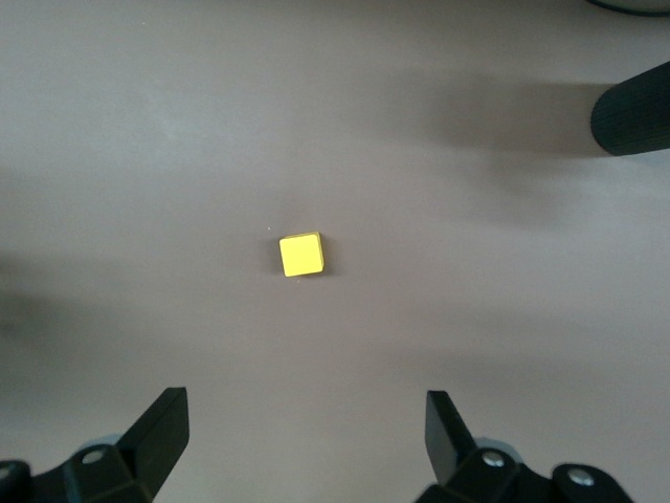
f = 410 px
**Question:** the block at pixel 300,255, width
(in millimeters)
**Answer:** ~55 mm.

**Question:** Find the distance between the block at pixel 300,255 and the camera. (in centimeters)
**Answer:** ~52.3 cm.

